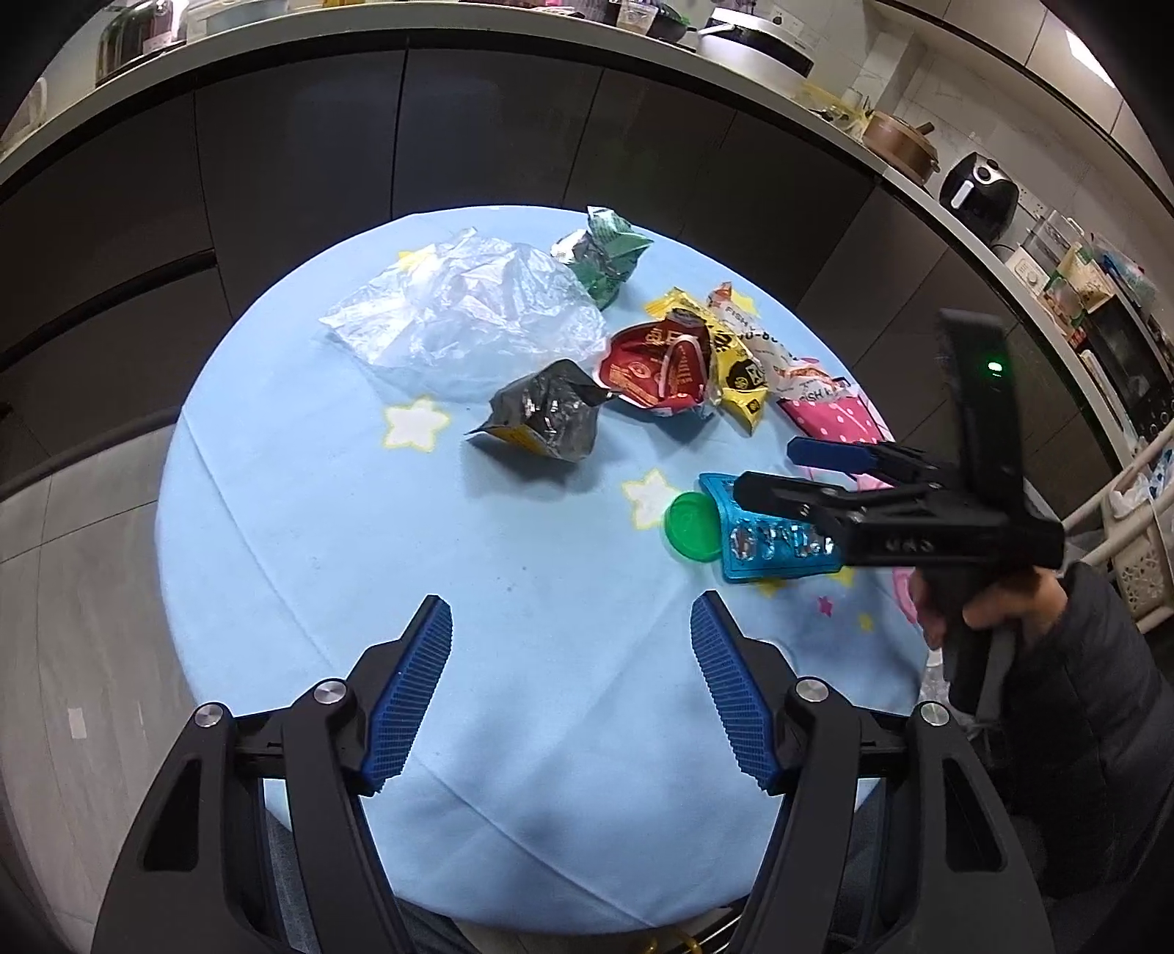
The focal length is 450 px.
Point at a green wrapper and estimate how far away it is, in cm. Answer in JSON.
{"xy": [601, 253], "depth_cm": 30.7}
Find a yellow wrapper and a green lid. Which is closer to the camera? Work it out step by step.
Yellow wrapper: pixel (739, 379), depth ~ 28.6 cm
Green lid: pixel (690, 518), depth ~ 23.5 cm
Compare the depths: 23.5 < 28.6
Answer: green lid
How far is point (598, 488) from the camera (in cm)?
23.9
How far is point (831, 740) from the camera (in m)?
0.059
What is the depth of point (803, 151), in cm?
79.1
